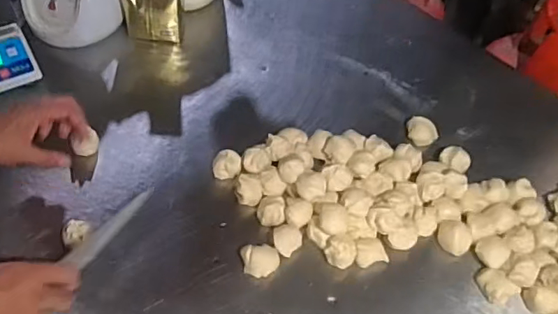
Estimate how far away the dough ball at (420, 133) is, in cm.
82.1
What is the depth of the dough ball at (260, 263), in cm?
69.6
